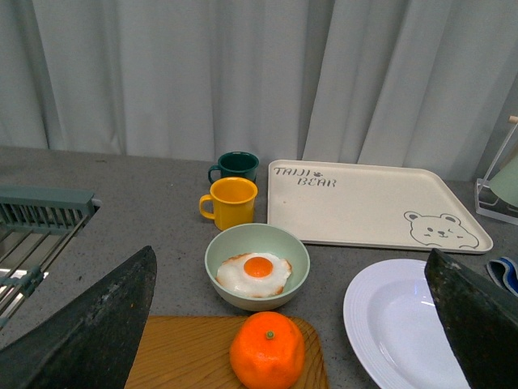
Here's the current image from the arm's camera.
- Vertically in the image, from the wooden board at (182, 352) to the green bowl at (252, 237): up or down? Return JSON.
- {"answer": "up"}
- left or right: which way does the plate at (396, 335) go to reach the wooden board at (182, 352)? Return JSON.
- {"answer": "left"}
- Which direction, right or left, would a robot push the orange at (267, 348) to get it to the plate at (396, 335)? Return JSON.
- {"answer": "right"}
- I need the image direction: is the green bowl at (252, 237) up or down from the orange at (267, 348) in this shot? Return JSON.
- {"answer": "up"}
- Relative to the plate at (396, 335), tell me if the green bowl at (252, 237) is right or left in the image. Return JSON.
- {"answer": "left"}
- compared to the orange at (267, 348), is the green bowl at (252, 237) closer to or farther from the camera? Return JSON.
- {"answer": "farther"}
